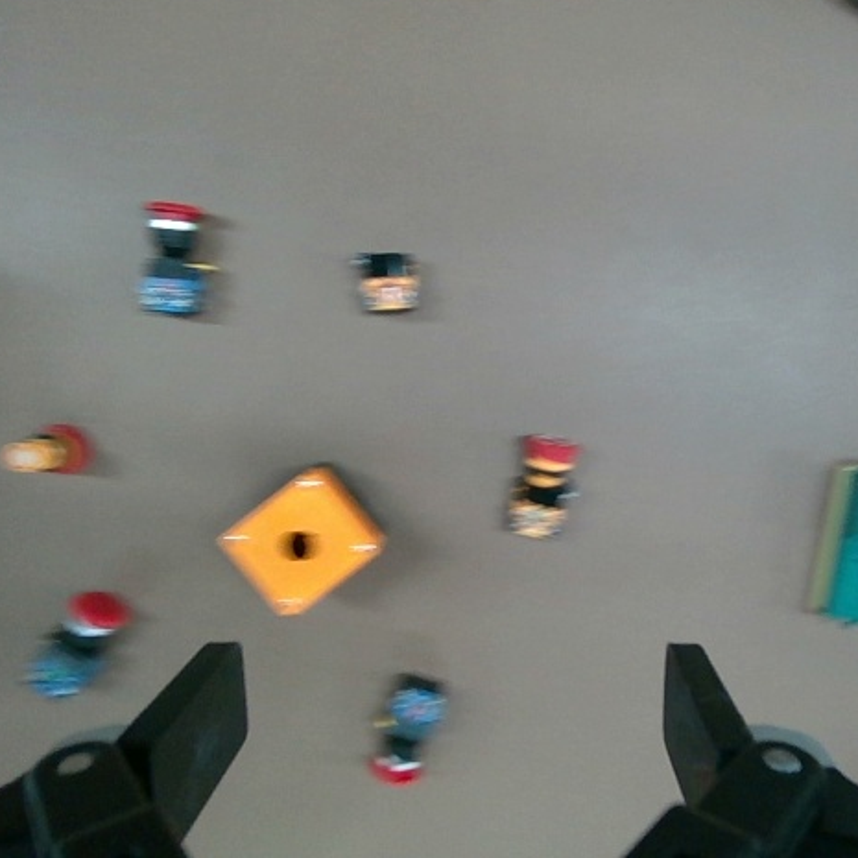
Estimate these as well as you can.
* **object width the orange box:** 3.5 in
